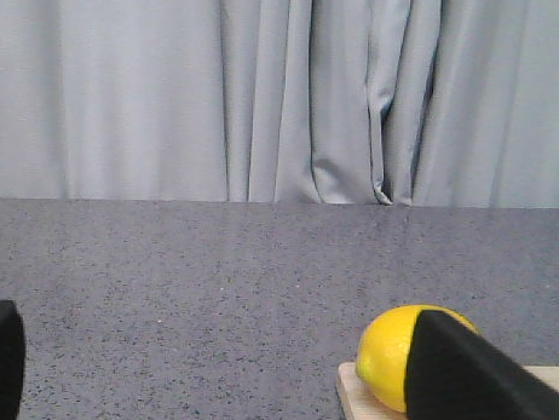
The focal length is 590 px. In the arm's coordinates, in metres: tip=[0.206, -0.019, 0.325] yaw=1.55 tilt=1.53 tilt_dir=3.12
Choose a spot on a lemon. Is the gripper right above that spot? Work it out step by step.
Lemon: pixel (385, 340)
Spot straight below the gripper: below the picture
Offset right in the picture: about 0.115 m
Offset up in the picture: about 0.212 m
Picture right, in the arm's axes = (cos(yaw), sin(yaw)) = (cos(1.55), sin(1.55)) = (0.021, 1.000)
Picture up, in the arm's axes = (-sin(yaw), cos(yaw)) = (-1.000, 0.021)
Move = offset right * picture right + offset up * picture up = 0.115 * (0.021, 1.000) + 0.212 * (-1.000, 0.021) = (-0.210, 0.119) m
Goal = tip + move = (0.206, -0.019) + (-0.210, 0.119) = (-0.004, 0.100) m
Distance to move = sqrt((-0.210)^2 + 0.119^2) = 0.241 m
Lined up (within 0.02 m)? 0.241 >= 0.02, so no
